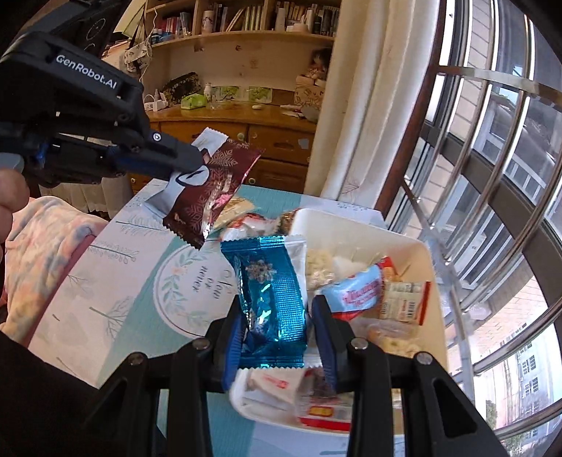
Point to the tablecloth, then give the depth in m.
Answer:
(106, 283), 0.300 m

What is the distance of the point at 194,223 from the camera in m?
0.131

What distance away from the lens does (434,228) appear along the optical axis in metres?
0.419

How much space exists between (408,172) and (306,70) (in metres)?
0.960

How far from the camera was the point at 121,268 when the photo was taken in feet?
1.082

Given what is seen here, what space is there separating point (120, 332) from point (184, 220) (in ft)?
0.873

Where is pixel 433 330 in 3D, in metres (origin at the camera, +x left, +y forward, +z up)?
(-0.212, 0.231, -0.136)

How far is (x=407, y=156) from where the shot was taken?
569mm

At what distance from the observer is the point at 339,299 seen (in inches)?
11.20

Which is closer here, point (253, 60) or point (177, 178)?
point (177, 178)

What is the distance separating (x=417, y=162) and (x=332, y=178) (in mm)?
301

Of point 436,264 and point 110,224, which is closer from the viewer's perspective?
point 436,264

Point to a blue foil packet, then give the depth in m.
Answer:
(270,298), 0.105 m

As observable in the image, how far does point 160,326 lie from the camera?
0.267m

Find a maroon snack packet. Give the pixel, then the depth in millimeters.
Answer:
(212, 189), 137 millimeters

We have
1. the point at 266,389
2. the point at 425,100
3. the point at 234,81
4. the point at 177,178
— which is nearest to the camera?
the point at 177,178

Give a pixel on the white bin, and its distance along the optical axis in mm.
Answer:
[429, 268], 298 mm

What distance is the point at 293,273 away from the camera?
11.2 cm

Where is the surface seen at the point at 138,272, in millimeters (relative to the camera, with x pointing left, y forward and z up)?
(252, 330, -74)

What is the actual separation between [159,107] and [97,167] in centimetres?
133.4

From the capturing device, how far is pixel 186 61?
112.5cm
